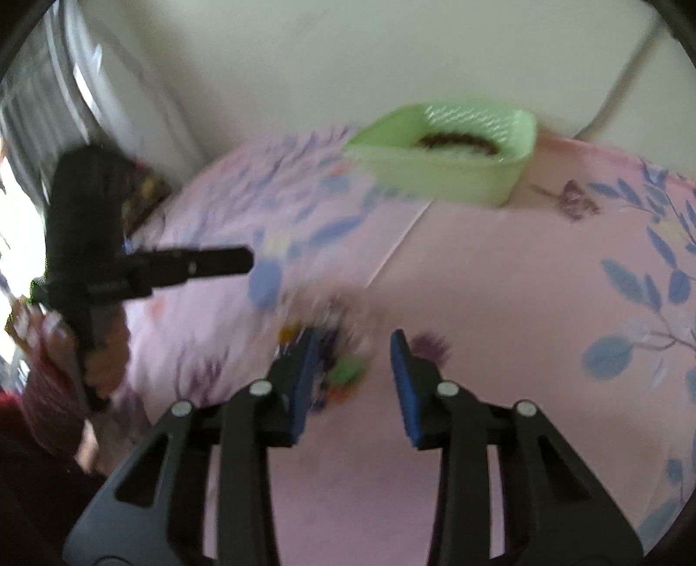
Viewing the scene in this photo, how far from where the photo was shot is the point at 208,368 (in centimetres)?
18.0

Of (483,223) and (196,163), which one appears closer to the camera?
(483,223)

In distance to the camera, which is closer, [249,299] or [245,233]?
[249,299]

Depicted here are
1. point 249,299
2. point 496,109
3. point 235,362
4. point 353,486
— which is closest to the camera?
point 353,486

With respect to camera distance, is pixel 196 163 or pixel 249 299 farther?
pixel 196 163

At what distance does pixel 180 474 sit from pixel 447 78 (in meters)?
0.398

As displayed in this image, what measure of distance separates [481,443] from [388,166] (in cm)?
21.2

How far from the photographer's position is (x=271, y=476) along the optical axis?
11.6 centimetres

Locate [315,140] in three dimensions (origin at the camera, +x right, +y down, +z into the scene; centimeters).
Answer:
(-6.7, -24.4, 43.9)

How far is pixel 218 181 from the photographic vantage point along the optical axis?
18.67 inches

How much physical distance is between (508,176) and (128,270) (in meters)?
0.250

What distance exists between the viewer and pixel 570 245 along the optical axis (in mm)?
150

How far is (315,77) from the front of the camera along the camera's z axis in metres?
0.345

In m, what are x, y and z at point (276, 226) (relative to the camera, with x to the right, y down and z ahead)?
(-0.082, -0.052, 0.276)

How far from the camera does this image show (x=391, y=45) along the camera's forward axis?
250 millimetres

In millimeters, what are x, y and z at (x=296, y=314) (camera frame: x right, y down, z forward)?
(-41, 28, 189)

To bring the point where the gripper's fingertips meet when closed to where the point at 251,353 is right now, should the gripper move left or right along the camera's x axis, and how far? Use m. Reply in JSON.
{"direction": "left", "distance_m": 0.074}

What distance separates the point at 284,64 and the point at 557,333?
0.507m

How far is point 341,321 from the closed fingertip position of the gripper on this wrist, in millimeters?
43

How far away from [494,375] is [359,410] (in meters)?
0.075

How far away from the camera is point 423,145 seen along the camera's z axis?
0.291 meters

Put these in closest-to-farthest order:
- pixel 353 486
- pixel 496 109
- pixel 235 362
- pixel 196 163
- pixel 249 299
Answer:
1. pixel 353 486
2. pixel 235 362
3. pixel 249 299
4. pixel 496 109
5. pixel 196 163

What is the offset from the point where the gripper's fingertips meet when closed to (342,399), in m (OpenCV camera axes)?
(-0.007, 0.033, 0.009)

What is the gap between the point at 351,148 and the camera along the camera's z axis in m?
0.225

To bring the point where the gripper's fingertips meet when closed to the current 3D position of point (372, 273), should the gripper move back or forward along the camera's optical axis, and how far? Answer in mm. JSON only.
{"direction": "forward", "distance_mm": 63}

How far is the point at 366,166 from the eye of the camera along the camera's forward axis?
23.3 cm

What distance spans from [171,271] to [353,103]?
1.216ft
